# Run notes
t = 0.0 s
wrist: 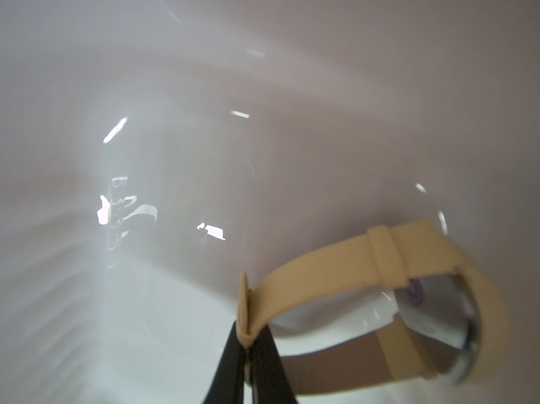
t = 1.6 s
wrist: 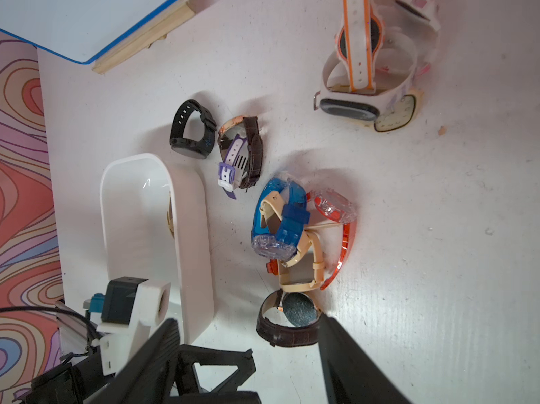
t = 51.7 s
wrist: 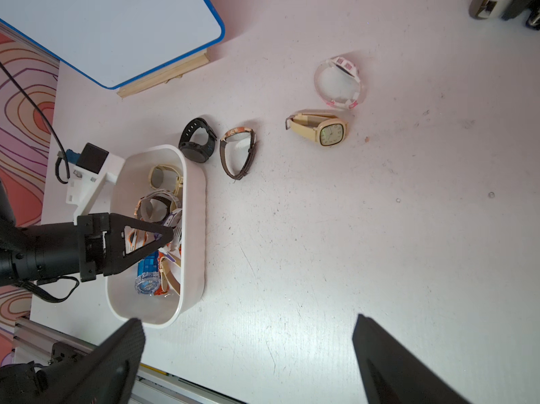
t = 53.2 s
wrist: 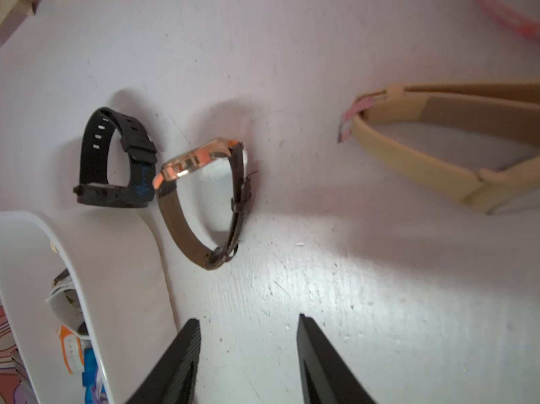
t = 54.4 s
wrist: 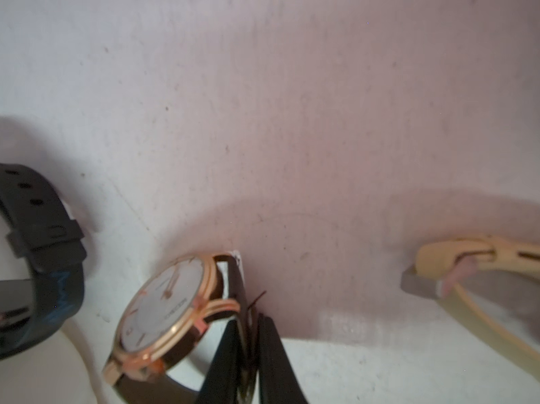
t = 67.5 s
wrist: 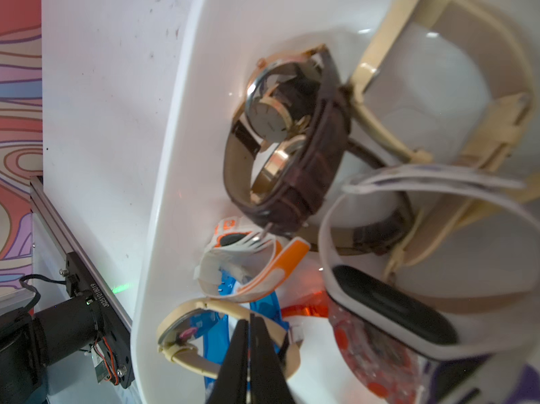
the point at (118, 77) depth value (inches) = 8.6
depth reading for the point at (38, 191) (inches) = 15.4
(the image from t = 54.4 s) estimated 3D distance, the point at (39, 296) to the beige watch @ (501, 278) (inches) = 6.4
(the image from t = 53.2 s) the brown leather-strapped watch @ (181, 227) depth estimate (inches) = 5.6
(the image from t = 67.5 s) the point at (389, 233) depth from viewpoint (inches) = 4.0
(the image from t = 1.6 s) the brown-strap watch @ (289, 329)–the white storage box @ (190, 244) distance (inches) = 5.6
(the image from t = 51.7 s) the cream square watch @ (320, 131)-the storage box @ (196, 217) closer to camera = cream square watch
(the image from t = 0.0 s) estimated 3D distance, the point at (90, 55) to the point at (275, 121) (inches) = 2.0
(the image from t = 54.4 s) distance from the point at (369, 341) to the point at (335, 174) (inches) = 2.6
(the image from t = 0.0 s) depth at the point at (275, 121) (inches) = 2.5
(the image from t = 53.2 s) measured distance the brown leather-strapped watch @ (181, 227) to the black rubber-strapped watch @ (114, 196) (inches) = 1.8
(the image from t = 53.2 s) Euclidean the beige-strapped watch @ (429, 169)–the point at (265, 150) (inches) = 3.0
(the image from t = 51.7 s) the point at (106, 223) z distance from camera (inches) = 10.0
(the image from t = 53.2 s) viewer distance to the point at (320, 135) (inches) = 4.5
